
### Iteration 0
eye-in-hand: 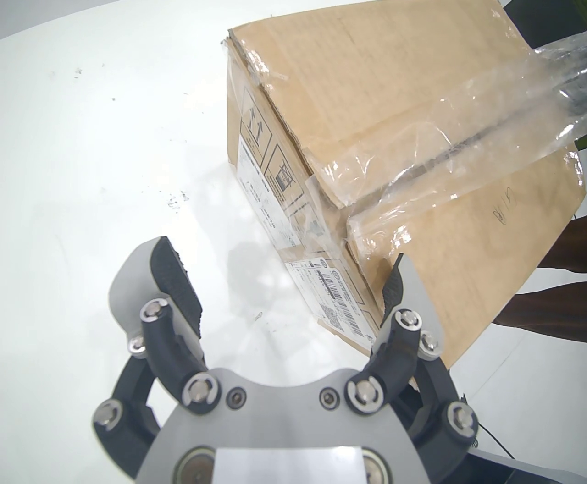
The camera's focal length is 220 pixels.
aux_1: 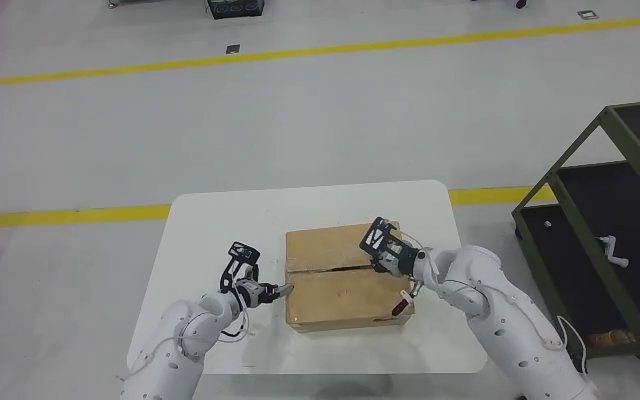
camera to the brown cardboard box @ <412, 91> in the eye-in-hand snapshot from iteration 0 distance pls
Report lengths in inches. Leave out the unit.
5.7

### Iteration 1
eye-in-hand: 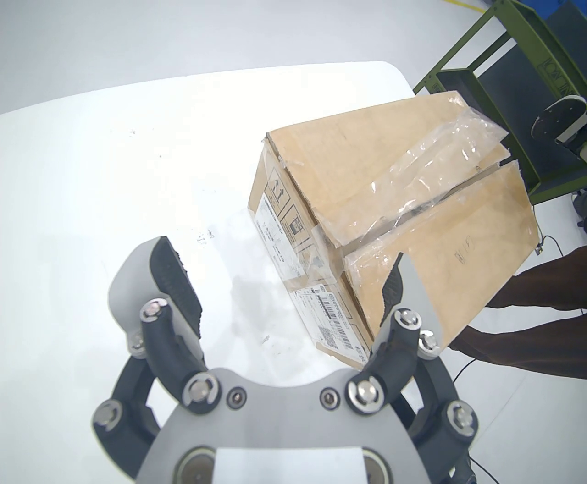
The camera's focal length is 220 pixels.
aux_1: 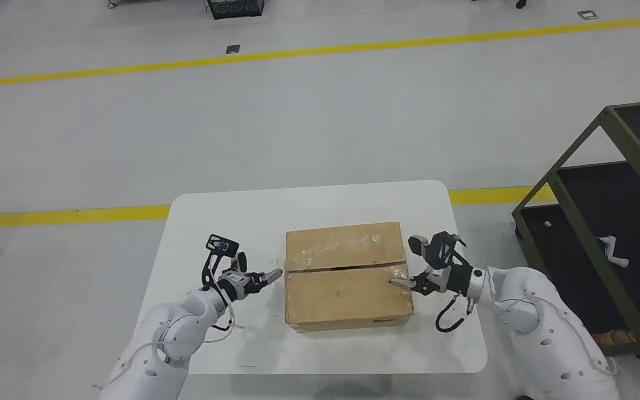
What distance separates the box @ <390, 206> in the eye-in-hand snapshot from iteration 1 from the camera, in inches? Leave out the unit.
8.2
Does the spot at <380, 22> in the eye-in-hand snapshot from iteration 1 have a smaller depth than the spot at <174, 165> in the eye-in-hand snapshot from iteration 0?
No
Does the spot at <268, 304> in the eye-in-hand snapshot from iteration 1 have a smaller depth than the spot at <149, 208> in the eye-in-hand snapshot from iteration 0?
No
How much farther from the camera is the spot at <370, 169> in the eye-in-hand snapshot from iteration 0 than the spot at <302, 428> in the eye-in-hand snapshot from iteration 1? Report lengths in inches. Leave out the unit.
3.1
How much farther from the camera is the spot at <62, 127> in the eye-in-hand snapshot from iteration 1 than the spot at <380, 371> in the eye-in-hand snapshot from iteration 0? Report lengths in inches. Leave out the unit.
8.8
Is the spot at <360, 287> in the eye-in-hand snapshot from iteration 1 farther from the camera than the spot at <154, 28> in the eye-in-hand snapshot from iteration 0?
No
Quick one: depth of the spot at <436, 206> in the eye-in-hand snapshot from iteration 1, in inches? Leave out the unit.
8.8
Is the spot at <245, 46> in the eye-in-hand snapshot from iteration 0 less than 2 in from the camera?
No
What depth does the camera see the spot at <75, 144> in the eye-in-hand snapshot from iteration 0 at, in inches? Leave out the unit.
9.0
